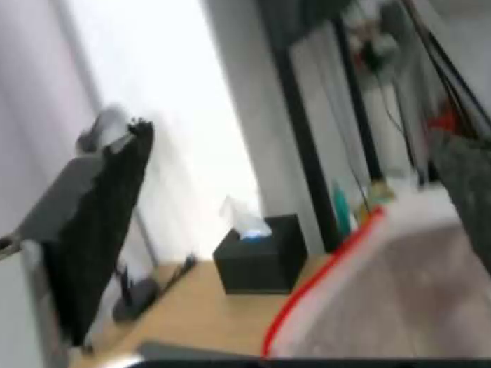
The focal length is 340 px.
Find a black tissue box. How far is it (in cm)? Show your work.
Position in the image: (263, 259)
Endpoints: (218, 270), (306, 247)
Size in pixels = √((306 − 218)² + (270 − 247)²) = 91 px
Actual size ≈ 23.0 cm
Depth = focal length × actual size / size in pixels = 340 × 23.0 / 91 = 85.9 cm
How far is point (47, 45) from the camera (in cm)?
112.2
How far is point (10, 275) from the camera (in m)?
0.066
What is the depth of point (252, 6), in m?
0.926
